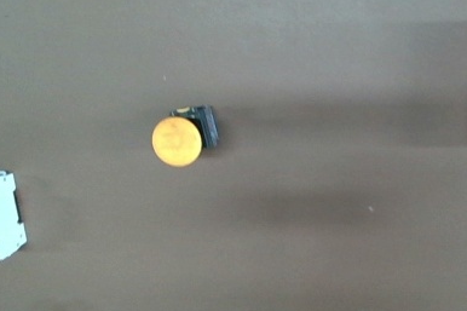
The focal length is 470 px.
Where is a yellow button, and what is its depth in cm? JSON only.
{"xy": [176, 134], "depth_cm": 36.0}
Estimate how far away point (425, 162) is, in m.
0.440
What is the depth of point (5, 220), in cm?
44.6
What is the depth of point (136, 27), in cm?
41.8
